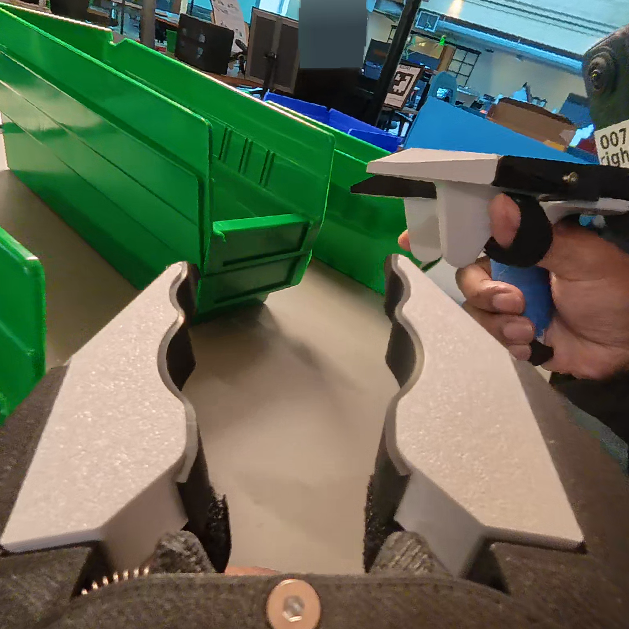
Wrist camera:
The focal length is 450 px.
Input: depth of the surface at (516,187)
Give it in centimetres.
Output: Approx. 23.1 cm
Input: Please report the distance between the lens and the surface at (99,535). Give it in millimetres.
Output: Approx. 61 mm
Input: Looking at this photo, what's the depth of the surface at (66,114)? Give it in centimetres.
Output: Approx. 28.3 cm
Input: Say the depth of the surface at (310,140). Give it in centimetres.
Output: Approx. 28.6 cm
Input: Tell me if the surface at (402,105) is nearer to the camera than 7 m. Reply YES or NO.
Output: YES
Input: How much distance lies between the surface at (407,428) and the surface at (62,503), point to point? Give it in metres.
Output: Approx. 0.055 m
